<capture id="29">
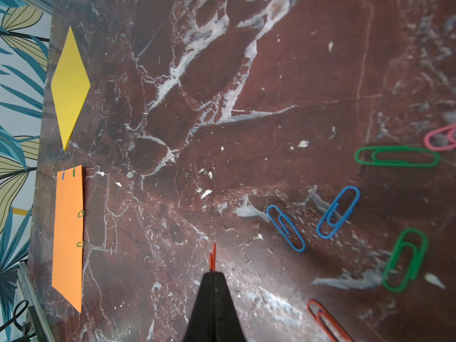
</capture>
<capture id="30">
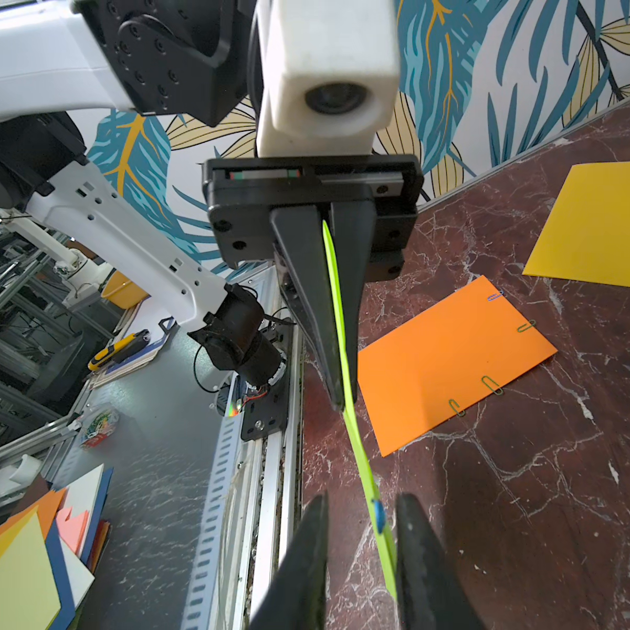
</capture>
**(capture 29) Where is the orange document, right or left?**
left

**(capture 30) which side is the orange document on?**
right

